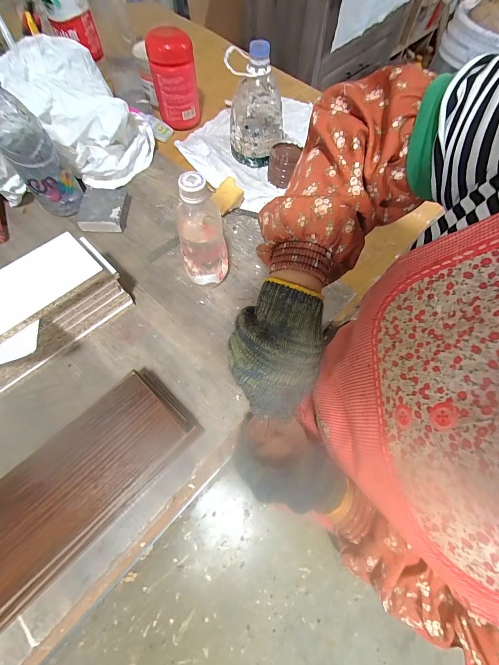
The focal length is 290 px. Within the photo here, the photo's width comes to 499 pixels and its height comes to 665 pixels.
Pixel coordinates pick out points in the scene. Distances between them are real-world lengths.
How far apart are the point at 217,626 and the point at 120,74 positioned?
1.489m

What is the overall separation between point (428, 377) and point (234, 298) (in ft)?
0.991

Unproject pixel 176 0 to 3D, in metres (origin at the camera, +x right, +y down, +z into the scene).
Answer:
(-0.311, -1.413, 1.241)

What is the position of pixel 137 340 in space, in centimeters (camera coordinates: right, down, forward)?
(-15.7, 1.1, 41.0)

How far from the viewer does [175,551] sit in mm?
956

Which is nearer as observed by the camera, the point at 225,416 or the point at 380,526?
the point at 380,526

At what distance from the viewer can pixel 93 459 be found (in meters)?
0.291

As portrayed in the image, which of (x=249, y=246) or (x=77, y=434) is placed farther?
(x=249, y=246)

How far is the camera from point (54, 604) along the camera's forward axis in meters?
0.287

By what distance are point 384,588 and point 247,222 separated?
50.1cm

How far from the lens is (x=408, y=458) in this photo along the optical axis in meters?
0.195

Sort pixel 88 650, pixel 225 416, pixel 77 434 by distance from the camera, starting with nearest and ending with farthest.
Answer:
pixel 77 434 → pixel 225 416 → pixel 88 650

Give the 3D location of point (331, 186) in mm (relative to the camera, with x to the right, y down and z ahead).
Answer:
(67, -118, 236)

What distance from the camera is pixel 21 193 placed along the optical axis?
48.8cm

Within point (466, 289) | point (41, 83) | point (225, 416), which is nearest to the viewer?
point (466, 289)

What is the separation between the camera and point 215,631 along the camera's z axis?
88.3 cm

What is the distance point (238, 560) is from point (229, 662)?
0.240 meters

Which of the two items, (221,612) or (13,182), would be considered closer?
(13,182)

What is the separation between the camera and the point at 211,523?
3.297ft

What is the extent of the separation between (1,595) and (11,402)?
202mm

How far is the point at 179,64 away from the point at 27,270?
474mm

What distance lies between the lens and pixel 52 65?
1.657 feet

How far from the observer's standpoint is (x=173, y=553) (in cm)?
95.4
